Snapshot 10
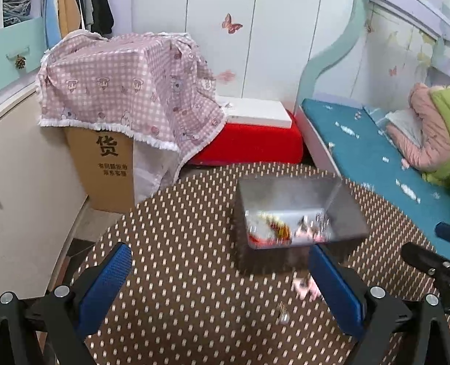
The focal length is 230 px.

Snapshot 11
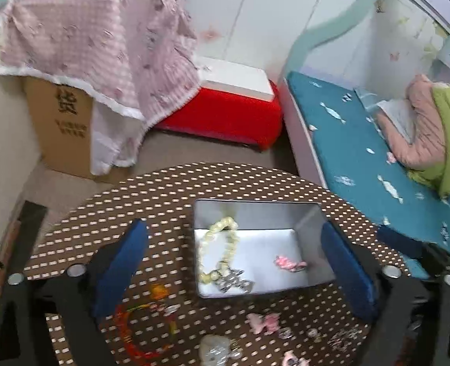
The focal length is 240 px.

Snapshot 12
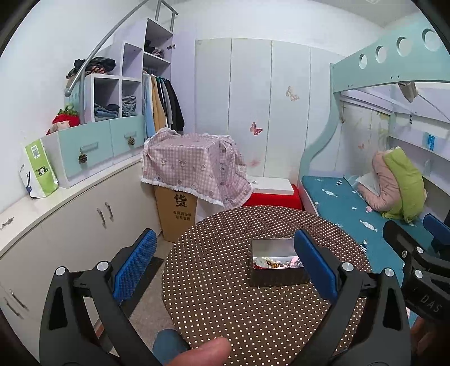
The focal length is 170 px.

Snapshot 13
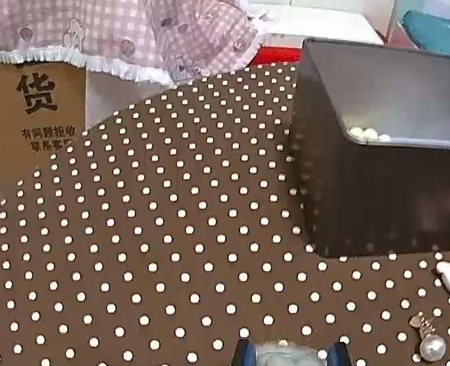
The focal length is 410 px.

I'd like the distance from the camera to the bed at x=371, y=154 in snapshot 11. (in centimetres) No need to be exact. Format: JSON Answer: {"answer_cm": 100}
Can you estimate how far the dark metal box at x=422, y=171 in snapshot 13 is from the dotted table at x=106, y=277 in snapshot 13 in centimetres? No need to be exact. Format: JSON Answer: {"answer_cm": 14}
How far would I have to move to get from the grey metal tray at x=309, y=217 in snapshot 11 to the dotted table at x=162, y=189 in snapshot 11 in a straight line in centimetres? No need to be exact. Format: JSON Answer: {"answer_cm": 18}
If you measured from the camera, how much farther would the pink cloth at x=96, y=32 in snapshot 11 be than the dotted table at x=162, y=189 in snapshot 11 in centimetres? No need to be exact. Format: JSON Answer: {"answer_cm": 21}
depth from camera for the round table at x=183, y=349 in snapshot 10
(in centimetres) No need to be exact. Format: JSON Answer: {"answer_cm": 17}
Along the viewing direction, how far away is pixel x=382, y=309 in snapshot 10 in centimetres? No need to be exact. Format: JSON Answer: {"answer_cm": 5}
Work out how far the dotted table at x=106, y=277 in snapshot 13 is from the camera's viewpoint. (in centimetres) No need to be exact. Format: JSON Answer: {"answer_cm": 18}
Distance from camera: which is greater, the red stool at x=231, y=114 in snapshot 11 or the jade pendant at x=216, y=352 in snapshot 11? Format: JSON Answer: {"answer": "red stool"}
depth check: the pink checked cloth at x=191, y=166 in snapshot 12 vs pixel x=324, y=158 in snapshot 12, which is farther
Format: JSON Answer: {"answer": "pixel x=324, y=158 in snapshot 12"}
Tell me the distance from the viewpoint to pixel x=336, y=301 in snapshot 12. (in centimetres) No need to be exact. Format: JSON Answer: {"answer_cm": 4}
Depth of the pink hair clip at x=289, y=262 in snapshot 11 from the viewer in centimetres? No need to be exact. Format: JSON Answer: {"answer_cm": 28}
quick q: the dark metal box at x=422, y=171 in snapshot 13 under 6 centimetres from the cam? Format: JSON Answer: {"answer": false}
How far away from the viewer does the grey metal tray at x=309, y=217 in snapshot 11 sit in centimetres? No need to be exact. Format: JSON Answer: {"answer_cm": 27}
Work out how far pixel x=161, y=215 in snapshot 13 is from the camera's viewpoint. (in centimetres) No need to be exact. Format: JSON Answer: {"answer_cm": 20}
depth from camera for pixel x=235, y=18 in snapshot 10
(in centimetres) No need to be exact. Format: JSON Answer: {"answer_cm": 107}
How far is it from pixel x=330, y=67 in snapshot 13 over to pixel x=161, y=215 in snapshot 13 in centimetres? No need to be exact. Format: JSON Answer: {"answer_cm": 12}
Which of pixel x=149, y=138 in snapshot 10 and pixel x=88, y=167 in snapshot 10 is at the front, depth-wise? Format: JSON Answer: {"answer": "pixel x=149, y=138 in snapshot 10"}
